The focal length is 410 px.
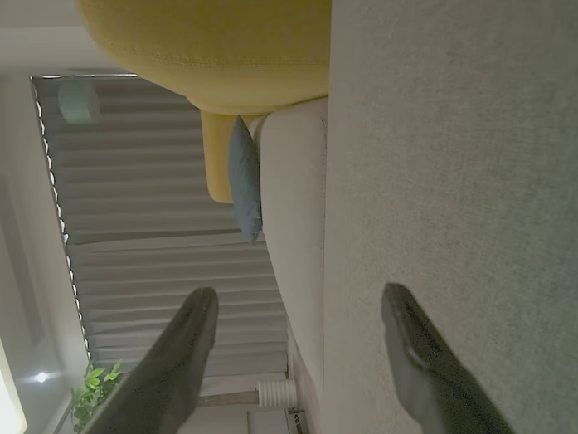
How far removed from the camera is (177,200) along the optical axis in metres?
3.93

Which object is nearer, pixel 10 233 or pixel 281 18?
pixel 281 18

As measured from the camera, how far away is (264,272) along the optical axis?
413.9cm

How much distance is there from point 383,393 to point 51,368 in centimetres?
462.1

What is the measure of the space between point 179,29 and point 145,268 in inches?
148.62

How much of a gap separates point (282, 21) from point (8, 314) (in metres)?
3.80

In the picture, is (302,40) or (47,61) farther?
(47,61)

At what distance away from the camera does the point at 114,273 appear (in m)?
3.98

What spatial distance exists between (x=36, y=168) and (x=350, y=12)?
4085 mm

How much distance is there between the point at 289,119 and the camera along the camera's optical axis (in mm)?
941

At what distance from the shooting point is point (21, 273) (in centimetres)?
362.3

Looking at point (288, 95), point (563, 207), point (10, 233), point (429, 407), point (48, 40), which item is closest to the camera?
point (429, 407)

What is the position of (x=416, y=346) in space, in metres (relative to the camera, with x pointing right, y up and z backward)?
(0.027, -0.027, -0.083)

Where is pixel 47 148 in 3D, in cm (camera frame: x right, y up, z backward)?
(-213.0, 59.6, -369.1)

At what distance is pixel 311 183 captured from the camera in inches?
27.25

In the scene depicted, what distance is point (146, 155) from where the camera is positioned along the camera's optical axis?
3.81 meters

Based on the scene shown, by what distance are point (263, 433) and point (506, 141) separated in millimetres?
3363

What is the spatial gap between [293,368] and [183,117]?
257.0 centimetres

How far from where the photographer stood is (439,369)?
0.250 feet

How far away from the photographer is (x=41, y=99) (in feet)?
11.84

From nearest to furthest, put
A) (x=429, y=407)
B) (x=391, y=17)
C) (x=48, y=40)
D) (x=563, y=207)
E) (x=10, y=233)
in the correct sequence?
(x=429, y=407) → (x=563, y=207) → (x=391, y=17) → (x=48, y=40) → (x=10, y=233)

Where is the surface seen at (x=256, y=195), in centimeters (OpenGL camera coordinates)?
(-14.1, 9.2, -181.0)

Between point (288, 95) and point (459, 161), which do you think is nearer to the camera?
point (459, 161)
